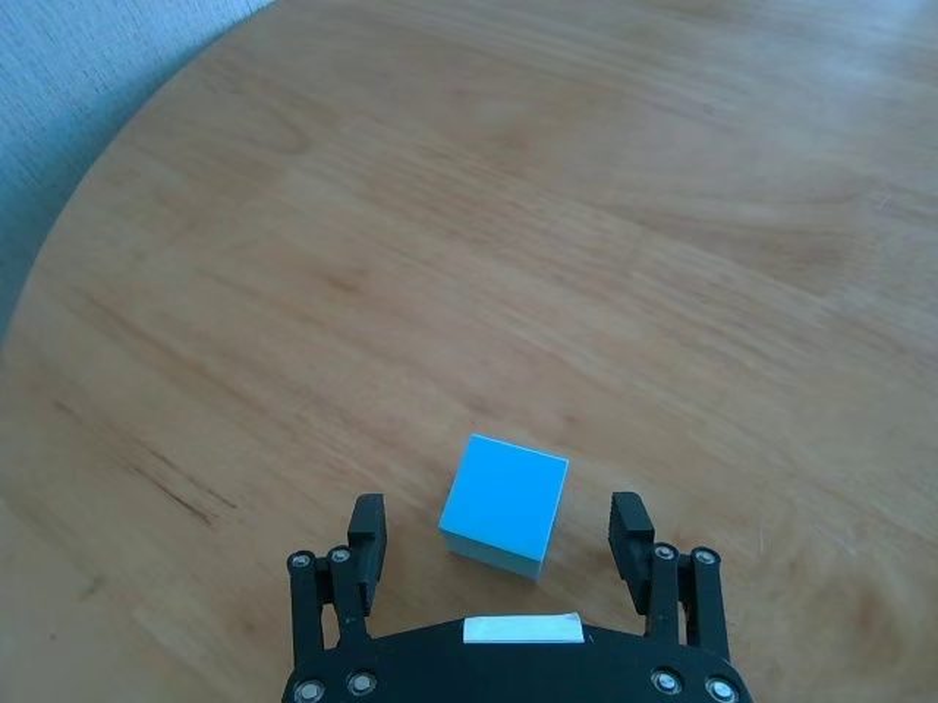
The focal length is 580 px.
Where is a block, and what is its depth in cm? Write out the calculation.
Location: (503, 501)
Opposite edges: (451, 486), (552, 520)
Span in the image = √((552 - 451)² + (520 - 486)²) = 107 px
True span ≈ 3.0 cm
Depth = focal length · true span / span in the image = 580 · 3.0 / 107 = 16.3 cm
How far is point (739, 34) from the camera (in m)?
0.309
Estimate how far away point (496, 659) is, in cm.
10.1
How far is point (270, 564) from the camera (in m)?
0.187
